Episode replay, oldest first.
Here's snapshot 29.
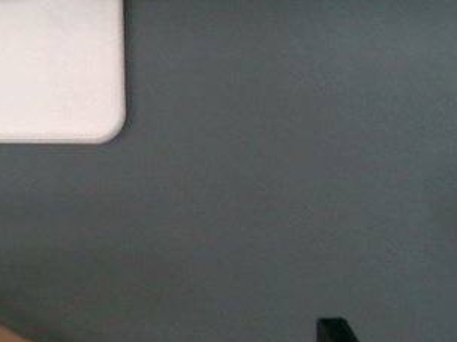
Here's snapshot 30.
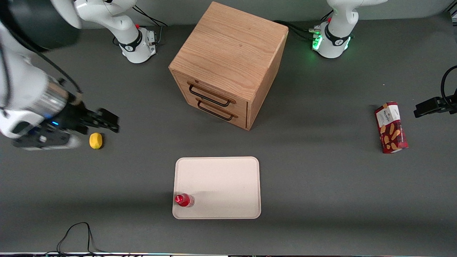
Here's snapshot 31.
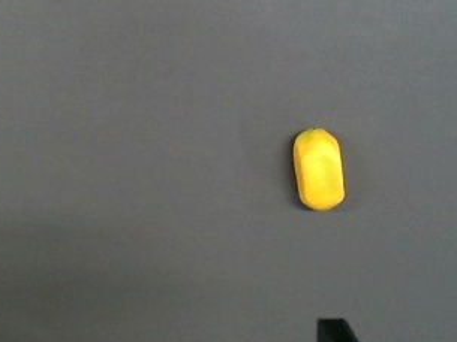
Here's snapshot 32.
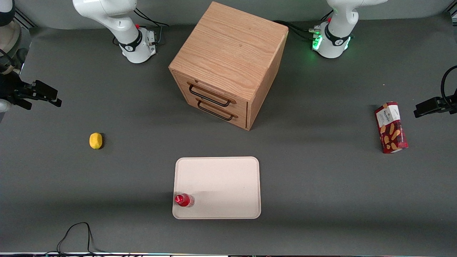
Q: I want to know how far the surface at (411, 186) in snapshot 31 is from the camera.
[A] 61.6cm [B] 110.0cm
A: A
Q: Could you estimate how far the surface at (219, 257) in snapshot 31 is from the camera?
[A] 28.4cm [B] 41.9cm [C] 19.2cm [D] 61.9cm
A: D
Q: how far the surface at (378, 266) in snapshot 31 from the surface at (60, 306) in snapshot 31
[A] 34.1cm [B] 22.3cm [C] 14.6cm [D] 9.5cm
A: A
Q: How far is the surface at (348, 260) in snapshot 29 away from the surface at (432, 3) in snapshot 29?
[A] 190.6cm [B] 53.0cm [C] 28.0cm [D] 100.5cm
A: C
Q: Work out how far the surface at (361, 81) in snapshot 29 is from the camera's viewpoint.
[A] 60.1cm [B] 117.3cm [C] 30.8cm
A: A
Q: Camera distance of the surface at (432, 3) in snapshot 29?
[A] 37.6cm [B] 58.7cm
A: B
